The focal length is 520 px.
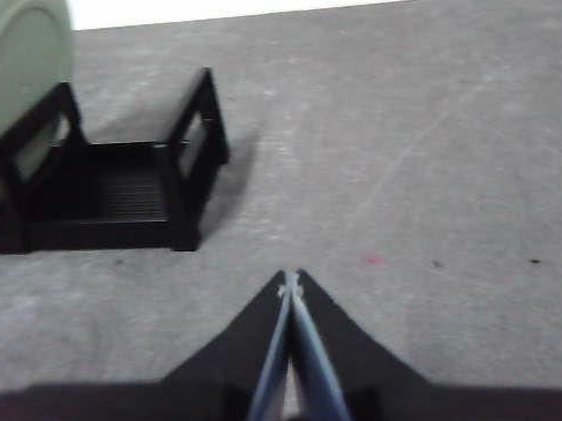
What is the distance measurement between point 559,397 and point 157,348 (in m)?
0.247

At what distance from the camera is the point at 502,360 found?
24.6cm

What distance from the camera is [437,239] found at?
1.040ft

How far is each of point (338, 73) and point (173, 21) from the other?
14.07 inches

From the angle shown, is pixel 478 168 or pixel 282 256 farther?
pixel 478 168

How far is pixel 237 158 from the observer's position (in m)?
0.428

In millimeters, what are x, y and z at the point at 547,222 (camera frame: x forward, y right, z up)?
(317, 163, -7)

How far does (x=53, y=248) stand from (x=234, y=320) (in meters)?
0.296

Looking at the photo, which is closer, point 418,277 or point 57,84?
point 418,277

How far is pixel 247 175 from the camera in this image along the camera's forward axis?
1.328ft

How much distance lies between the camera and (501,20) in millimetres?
604

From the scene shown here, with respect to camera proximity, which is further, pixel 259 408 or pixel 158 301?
pixel 158 301

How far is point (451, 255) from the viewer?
30.5 cm

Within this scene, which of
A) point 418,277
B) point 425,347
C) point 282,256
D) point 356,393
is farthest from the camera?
point 282,256

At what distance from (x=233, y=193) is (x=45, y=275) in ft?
0.446

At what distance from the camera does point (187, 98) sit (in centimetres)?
34.5

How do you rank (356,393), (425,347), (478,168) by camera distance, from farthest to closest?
(478,168)
(425,347)
(356,393)

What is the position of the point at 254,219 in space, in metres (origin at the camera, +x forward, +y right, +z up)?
(0.358, -0.018, -0.006)

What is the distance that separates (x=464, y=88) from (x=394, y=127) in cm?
9.6

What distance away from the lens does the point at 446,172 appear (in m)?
0.371

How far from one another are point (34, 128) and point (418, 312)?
0.912 ft

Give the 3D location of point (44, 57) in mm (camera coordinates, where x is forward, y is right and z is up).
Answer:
(361, -164, 107)

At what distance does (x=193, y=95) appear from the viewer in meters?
0.350
